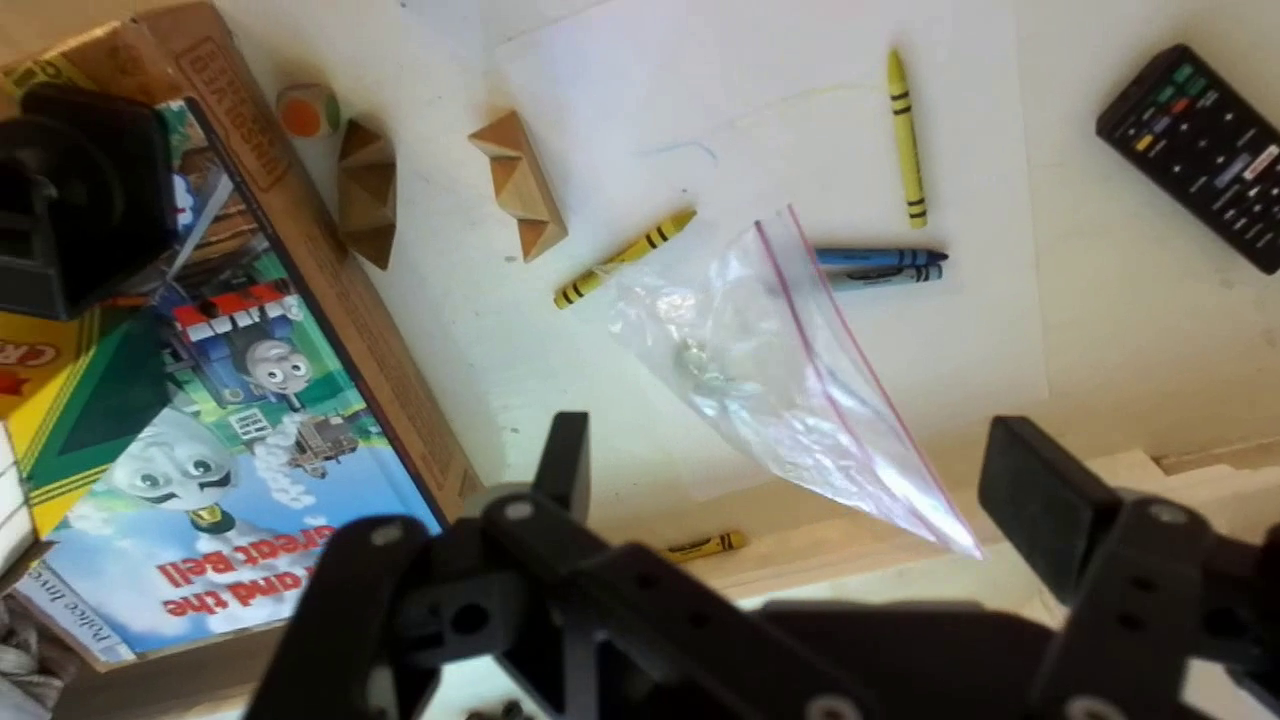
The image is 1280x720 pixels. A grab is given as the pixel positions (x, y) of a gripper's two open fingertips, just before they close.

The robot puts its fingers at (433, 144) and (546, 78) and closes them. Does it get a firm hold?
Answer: No

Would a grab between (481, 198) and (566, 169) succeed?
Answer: Yes

